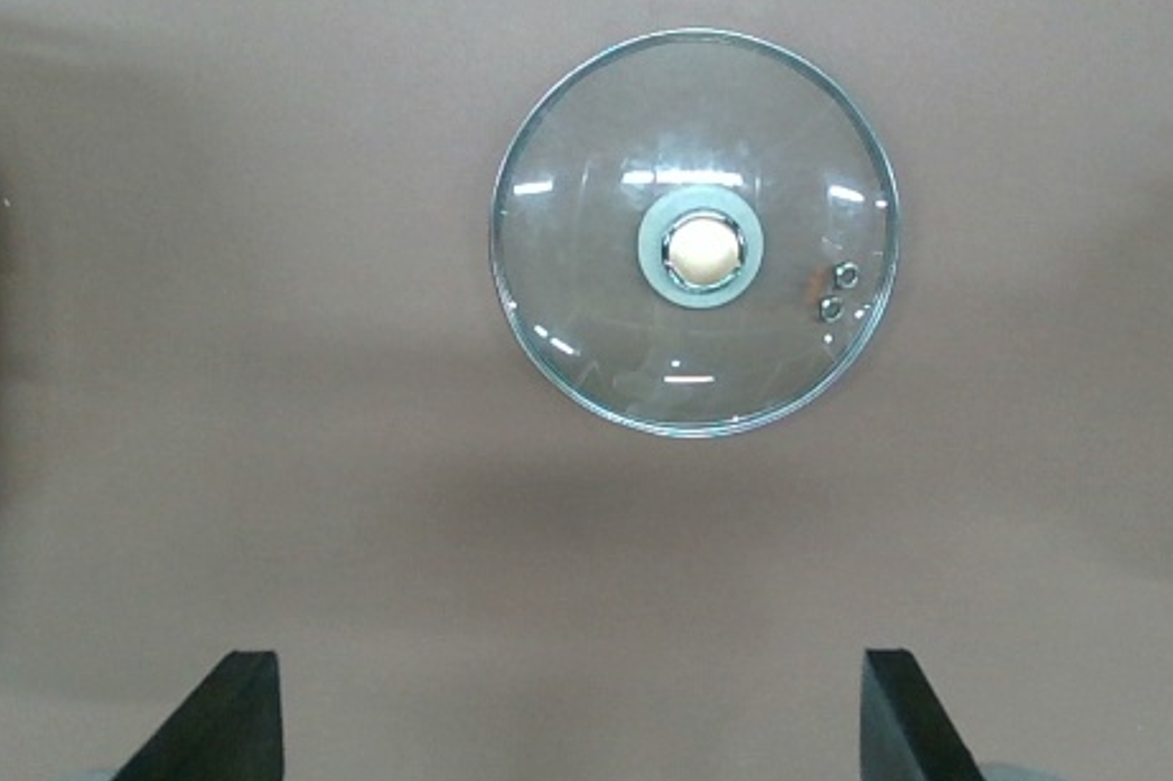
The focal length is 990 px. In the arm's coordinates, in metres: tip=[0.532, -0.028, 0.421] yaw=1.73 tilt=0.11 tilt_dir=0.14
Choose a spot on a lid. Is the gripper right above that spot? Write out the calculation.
Lid: at (604, 293)
Going straight down, the gripper lands at: (620, 262)
Error right in the picture ~ -0.009 m
Error up in the picture ~ -0.018 m
Picture right, in the arm's axes = (cos(yaw), sin(yaw)) = (cos(1.73), sin(1.73)) = (-0.159, 0.987)
Picture up, in the arm's axes = (-sin(yaw), cos(yaw)) = (-0.987, -0.159)
Move = error right * picture right + error up * picture up = -0.009 * (-0.159, 0.987) + (-0.018) * (-0.987, -0.159) = (0.019, -0.006) m
Goal = tip + move = (0.532, -0.028) + (0.019, -0.006) = (0.551, -0.034) m
Distance to move = sqrt(0.019**2 + (-0.006)**2) = 0.01992 m
Lined up (within 0.02 m)? 0.01992 < 0.02, so yes
